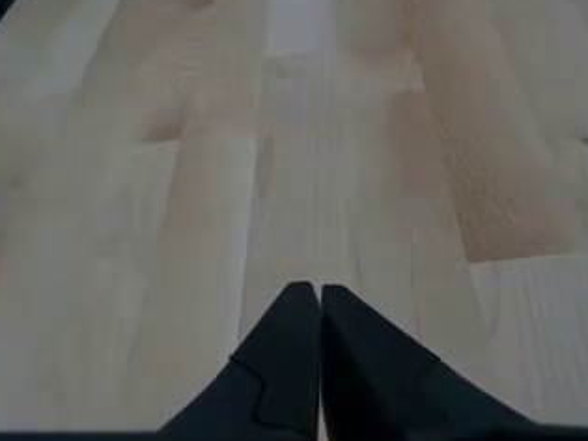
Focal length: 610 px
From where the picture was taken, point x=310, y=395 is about 6.7 centimetres away.
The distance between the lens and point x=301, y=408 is 6.3 centimetres.
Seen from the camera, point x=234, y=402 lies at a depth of 6.3 centimetres.
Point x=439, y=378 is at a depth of 7.0 centimetres.
